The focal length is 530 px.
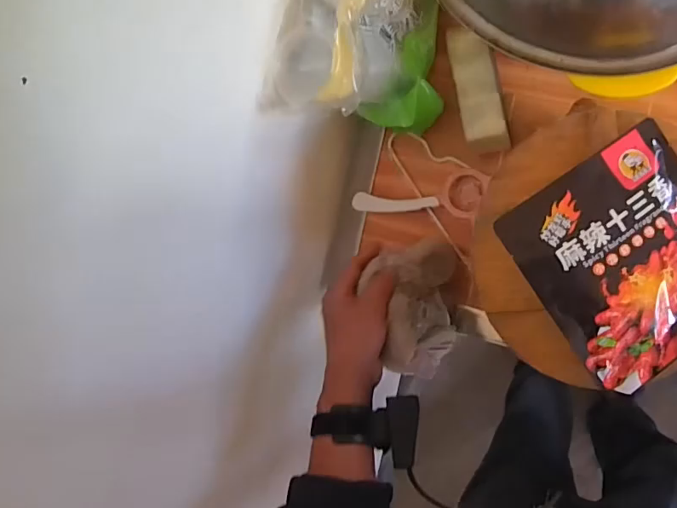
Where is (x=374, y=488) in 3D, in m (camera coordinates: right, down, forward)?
(0.021, 0.205, 0.425)

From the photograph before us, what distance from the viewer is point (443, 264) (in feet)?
1.78

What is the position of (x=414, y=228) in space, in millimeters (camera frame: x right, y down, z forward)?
(86, -29, 589)

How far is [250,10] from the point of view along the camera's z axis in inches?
16.10

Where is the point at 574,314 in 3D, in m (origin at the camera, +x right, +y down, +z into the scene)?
(0.156, 0.044, 0.326)

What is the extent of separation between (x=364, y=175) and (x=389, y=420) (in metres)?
0.31

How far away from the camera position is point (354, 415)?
17.73 inches

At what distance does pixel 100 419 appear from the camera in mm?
493

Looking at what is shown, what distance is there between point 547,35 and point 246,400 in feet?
1.59

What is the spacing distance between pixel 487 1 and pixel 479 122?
0.465 feet

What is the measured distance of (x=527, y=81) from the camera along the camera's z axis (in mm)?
532

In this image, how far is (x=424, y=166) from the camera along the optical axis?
0.59m

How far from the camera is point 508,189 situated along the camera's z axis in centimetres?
37.5

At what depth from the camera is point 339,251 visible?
26.55 inches

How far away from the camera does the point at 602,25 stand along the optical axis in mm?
363
